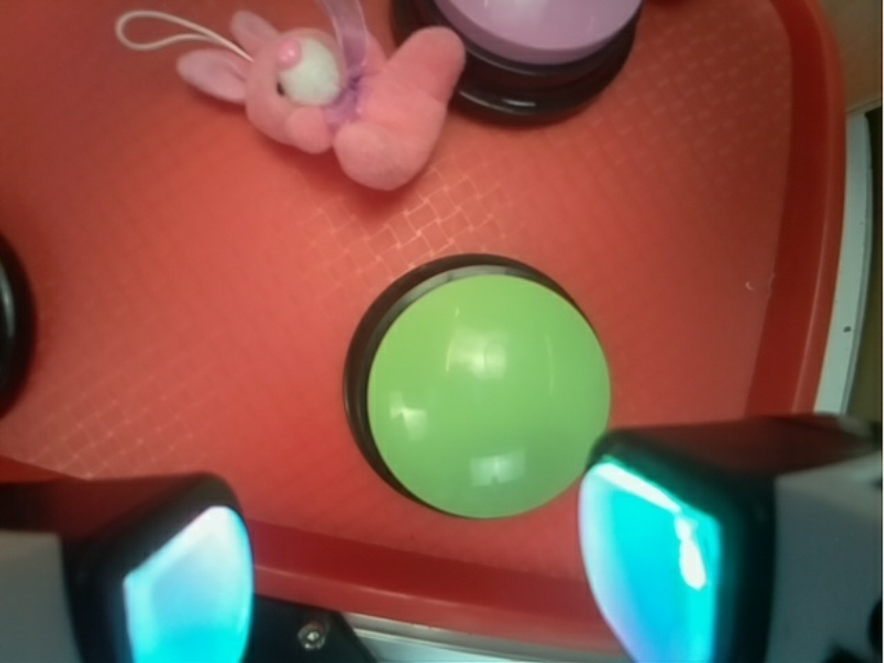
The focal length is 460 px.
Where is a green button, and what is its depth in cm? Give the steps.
Position in the image: (489, 386)
Endpoints: (488, 275), (488, 517)
Apparent size = 517 - 275 = 242 px
True size ≈ 7.0 cm
Depth = focal length × true size / apparent size = 460 × 7.0 / 242 = 13.3 cm
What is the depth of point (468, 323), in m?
0.13
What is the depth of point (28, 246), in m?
0.15
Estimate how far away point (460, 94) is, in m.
0.15
